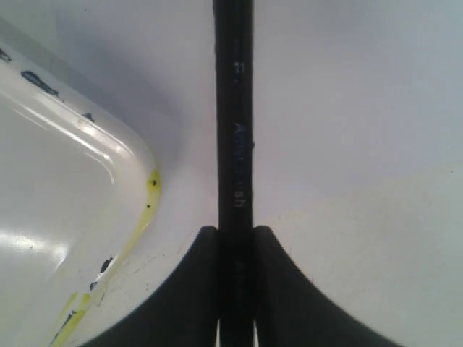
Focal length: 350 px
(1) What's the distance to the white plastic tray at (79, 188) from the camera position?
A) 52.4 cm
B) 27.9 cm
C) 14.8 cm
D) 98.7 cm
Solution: C
